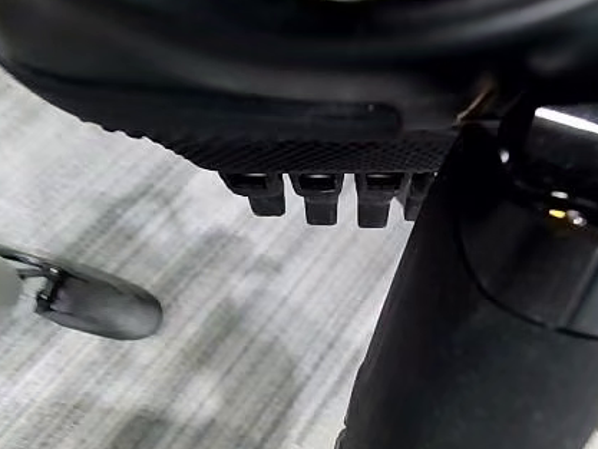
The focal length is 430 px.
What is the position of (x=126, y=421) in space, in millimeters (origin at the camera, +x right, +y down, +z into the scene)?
(-195, 226, 514)

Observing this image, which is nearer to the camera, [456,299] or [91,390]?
[456,299]

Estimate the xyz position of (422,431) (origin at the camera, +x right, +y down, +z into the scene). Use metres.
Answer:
(0.020, 0.035, 0.068)

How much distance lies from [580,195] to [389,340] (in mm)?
38

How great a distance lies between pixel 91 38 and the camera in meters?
0.053

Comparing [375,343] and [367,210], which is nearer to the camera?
[375,343]

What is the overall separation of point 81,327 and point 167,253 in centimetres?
12.2

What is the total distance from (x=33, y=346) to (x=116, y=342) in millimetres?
80

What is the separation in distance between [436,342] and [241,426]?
0.539 metres

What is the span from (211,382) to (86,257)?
0.676 ft

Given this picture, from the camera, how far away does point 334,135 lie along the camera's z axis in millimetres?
66

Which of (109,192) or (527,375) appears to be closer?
(527,375)

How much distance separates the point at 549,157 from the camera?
55 mm

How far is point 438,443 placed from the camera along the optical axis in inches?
2.66

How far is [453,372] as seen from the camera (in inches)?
2.48

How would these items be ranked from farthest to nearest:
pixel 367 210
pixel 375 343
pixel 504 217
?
pixel 367 210 > pixel 375 343 > pixel 504 217

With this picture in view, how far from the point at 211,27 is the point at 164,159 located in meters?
0.552

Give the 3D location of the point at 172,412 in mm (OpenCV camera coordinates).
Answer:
(-148, 224, 526)

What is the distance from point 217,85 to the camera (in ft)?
0.187

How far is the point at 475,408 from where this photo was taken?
0.206ft

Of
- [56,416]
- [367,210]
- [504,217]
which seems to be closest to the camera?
[504,217]

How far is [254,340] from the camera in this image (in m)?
0.566

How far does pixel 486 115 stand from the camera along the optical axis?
58 millimetres
